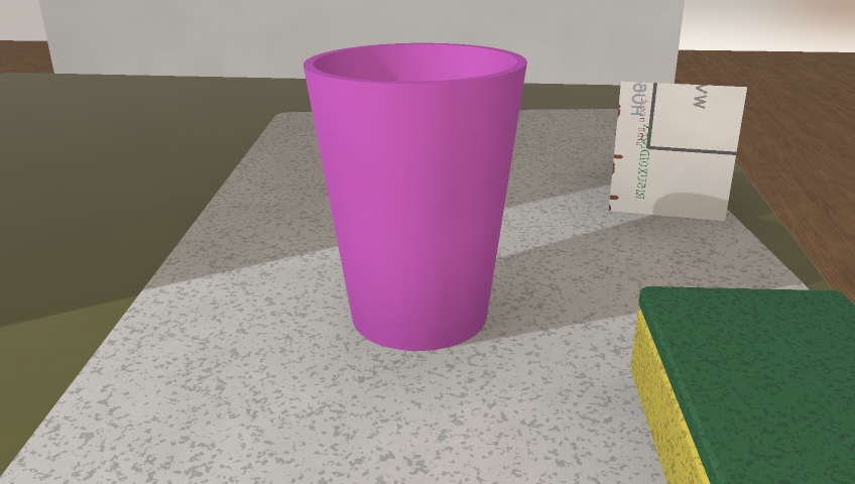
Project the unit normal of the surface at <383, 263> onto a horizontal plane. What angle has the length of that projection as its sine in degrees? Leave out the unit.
83
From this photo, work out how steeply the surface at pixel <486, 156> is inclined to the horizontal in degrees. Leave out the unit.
83
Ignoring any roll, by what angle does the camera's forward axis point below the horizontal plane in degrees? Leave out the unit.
24
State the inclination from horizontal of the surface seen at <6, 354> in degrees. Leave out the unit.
0
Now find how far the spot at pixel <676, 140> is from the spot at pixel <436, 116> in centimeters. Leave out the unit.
17.5
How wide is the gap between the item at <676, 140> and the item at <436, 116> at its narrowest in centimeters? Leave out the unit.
10.4
